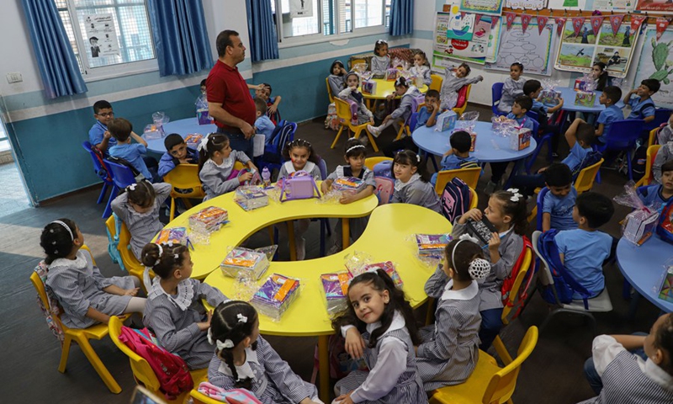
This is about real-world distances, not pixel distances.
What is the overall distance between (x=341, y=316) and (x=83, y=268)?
1674mm

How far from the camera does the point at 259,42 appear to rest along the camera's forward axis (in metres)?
6.91

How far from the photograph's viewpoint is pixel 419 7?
932cm

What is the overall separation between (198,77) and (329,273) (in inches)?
195

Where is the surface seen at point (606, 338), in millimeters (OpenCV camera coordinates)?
(1276, 645, 2053)

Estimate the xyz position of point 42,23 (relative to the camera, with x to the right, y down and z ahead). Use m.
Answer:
(-3.27, -1.98, 4.84)

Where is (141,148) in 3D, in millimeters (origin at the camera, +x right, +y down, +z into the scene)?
(-2011, -552, 4492)

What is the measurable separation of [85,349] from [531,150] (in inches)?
171

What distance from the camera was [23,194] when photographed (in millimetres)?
5652

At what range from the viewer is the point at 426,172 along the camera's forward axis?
364cm

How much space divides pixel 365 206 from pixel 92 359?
2.14 meters

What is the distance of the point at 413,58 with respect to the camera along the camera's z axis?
892 cm

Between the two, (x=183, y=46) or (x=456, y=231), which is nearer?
(x=456, y=231)

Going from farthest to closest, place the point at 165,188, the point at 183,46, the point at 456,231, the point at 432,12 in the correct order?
1. the point at 432,12
2. the point at 183,46
3. the point at 165,188
4. the point at 456,231

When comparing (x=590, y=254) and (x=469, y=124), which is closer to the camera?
(x=590, y=254)

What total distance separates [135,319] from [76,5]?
411 cm

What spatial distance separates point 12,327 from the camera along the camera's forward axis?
348cm

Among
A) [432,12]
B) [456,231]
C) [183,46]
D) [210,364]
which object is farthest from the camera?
[432,12]

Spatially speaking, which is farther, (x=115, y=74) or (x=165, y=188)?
(x=115, y=74)

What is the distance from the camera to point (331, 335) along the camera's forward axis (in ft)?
7.87

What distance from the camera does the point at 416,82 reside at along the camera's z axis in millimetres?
7180

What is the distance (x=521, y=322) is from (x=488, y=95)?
647 centimetres

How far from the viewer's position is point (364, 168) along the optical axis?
12.5 feet
